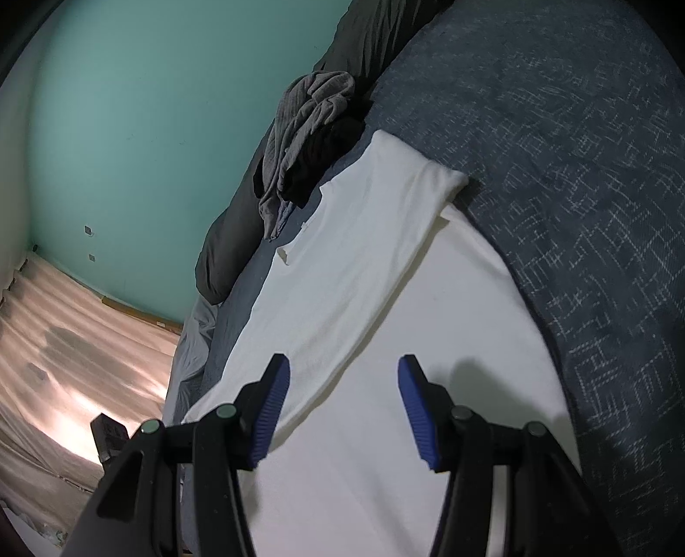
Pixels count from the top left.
Where along the depth axis is the teal wall at column 149, row 125, counting from the camera? Answer in mm.
Somewhere near 892 millimetres.

Tell me if the surface at column 227, row 189 is nearer to the camera than 2000 millimetres. (Y/N)
Y

Depth reading at the surface at column 348, row 343? Answer in mm.
Somewhere near 214 millimetres.

Determine whether the surface at column 250, row 106 or the surface at column 134, row 313 is closer to the camera.
Going with the surface at column 250, row 106.

please estimate depth for the surface at column 557, row 379
Answer in mm.
77 millimetres from the camera.

How far is the surface at column 313, row 422 from me, looking through this camera? Answer in mm.
About 214 millimetres from the camera.

